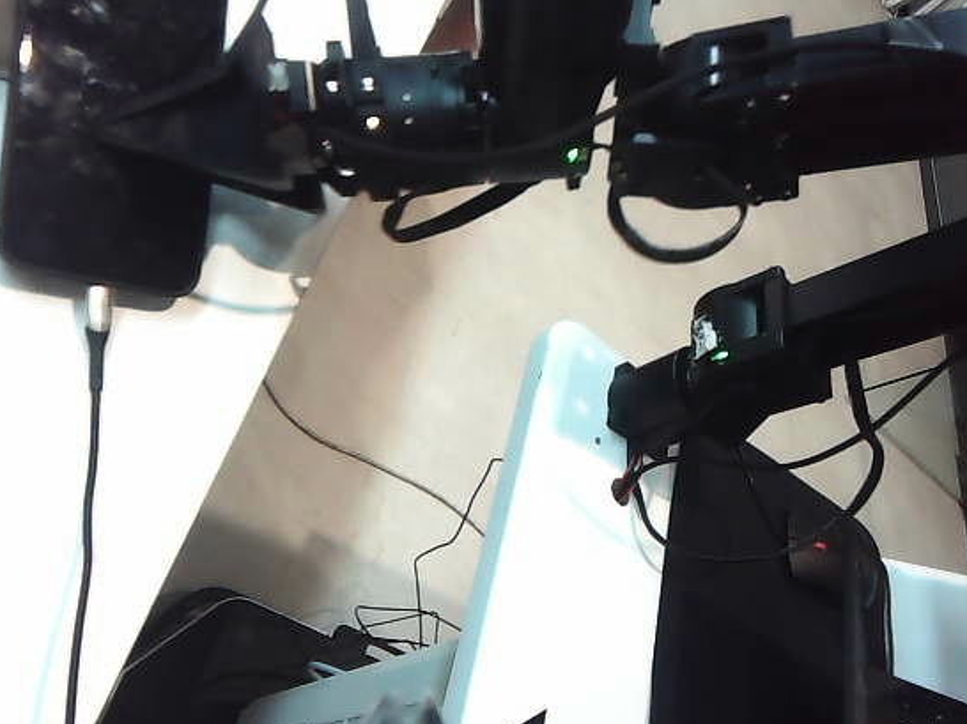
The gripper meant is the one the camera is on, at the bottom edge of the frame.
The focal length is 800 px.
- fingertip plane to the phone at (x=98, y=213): 26 cm
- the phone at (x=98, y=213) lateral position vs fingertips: left: 15 cm
